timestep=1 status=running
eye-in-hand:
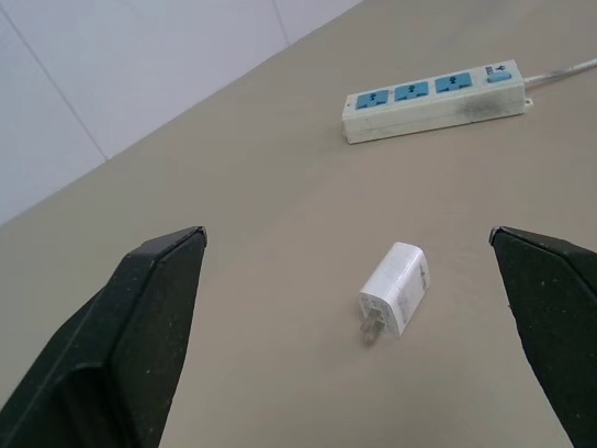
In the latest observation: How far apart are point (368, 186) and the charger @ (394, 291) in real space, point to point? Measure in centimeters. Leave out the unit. 16.2
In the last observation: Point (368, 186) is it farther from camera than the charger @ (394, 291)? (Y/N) Y
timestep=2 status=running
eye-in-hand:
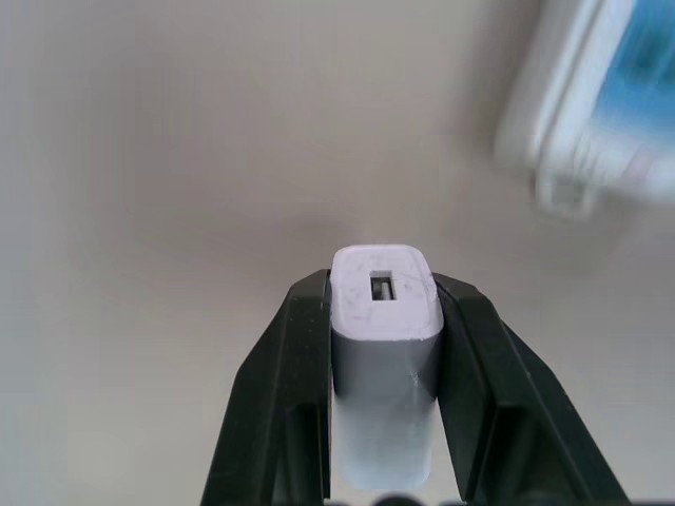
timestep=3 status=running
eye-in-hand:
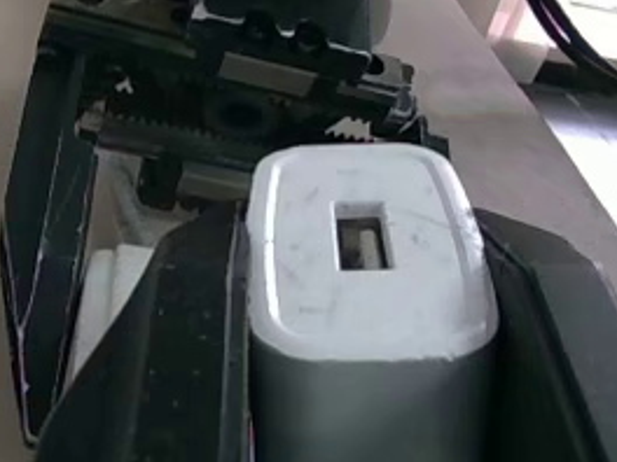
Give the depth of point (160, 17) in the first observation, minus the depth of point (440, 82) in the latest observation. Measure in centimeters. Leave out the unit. 31.0
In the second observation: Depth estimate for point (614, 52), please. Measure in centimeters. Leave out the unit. 11.8
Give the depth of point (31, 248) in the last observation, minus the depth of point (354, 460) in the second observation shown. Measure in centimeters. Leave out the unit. 5.9
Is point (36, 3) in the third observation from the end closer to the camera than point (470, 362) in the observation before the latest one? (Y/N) N
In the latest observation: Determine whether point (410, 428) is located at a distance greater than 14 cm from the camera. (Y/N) N
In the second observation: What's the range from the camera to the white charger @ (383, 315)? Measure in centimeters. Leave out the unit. 7.9
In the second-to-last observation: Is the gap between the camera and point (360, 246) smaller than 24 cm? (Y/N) Y
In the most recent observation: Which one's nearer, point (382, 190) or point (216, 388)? point (216, 388)
